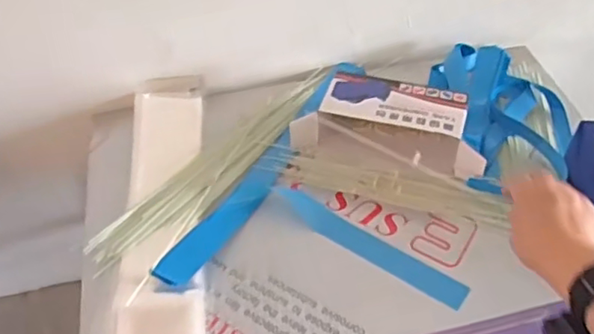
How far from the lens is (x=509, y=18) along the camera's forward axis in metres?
1.039

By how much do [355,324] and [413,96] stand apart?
1.150ft

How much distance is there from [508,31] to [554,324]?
0.670 meters

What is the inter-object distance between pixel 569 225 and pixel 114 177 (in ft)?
2.122

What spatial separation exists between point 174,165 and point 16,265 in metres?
0.567

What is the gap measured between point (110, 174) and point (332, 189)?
34.3 cm

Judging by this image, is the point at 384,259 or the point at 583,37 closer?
the point at 384,259

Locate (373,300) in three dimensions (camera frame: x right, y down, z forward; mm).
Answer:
(96, 167, 746)

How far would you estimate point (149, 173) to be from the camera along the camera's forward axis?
87.5 centimetres

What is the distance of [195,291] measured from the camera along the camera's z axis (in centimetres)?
73.8

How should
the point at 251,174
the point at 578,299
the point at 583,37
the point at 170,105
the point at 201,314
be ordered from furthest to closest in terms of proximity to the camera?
the point at 583,37, the point at 170,105, the point at 251,174, the point at 201,314, the point at 578,299

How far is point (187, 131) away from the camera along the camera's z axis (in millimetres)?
939

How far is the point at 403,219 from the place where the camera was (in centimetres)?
82.9

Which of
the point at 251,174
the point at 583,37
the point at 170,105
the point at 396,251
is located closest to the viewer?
the point at 396,251

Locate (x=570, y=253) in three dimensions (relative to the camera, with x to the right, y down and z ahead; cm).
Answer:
(23.6, 7.4, 51.3)

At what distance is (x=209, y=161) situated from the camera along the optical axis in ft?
2.920

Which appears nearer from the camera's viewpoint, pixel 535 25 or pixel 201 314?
pixel 201 314

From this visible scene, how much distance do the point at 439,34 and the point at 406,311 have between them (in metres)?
0.516

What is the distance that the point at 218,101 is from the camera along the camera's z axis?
1.015m

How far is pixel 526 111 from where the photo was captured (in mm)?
943

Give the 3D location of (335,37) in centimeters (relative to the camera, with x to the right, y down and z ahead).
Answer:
(6.6, -22.3, 102.2)

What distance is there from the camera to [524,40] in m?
1.059

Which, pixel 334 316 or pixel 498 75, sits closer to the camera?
pixel 334 316
